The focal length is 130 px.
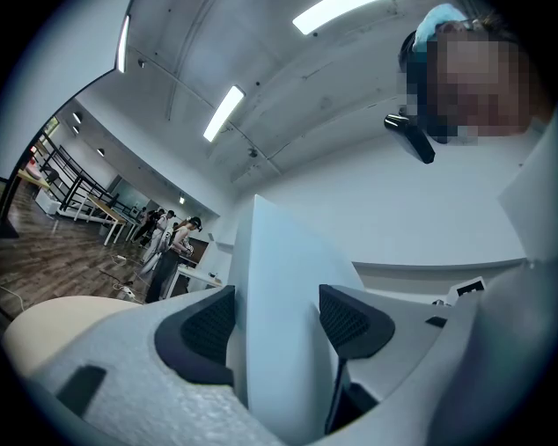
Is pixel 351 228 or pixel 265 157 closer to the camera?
pixel 351 228

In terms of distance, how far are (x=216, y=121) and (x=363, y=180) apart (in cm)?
219.3

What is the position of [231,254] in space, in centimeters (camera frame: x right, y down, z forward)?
(-91.4, 61.9, 248.2)

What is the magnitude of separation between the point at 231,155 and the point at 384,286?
139.10 inches

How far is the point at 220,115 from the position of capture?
154.4cm

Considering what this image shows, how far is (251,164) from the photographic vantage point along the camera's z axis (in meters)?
2.838

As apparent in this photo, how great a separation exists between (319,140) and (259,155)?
125.7cm

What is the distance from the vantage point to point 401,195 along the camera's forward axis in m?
0.840

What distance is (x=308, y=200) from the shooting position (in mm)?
1601

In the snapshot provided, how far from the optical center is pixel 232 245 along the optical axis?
2373 millimetres

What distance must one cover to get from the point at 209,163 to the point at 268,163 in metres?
1.921

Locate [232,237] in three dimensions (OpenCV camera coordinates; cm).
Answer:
(-88.8, 29.0, 248.3)

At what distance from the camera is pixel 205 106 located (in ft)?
6.393

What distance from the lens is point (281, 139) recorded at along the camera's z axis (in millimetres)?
2161

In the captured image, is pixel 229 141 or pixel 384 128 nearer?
pixel 384 128

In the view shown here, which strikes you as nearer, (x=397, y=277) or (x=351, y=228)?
(x=397, y=277)

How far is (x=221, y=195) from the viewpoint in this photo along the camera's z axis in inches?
133.34

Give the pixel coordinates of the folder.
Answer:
(279,306)
